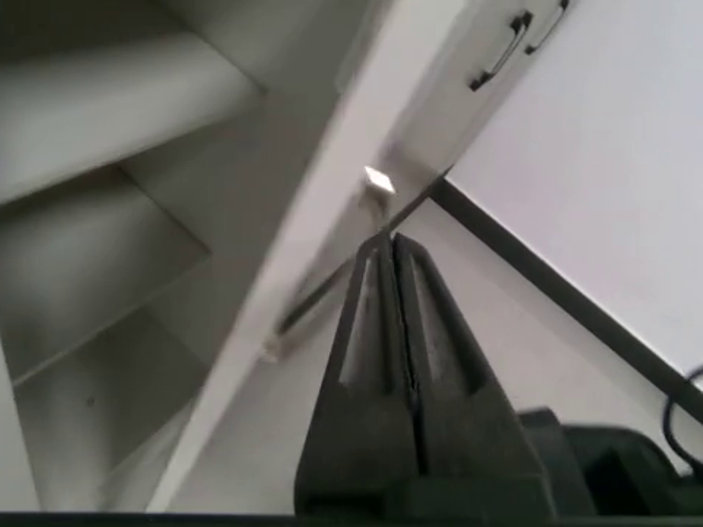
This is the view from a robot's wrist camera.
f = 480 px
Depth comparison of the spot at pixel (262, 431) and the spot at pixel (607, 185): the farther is the spot at pixel (607, 185).
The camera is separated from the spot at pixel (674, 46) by 886 millimeters.
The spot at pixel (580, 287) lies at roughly 1224 millimeters from the camera.
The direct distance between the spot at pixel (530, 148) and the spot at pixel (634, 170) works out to 226 millimeters.
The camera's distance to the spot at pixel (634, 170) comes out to 1026 millimeters.
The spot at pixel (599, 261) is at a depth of 1164 millimeters.
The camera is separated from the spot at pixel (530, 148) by 1116 millimeters.
